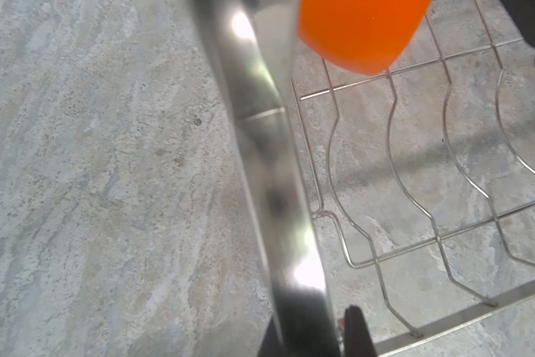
Question: Trimming one side off the image so that the dish rack at (488, 179) stays in, which side goes, the right or left?
Answer: left

Question: For a narrow frame that holds only half the photo, right or left, which half should go in so the part of the dish rack at (488, 179) is excluded?
Answer: left

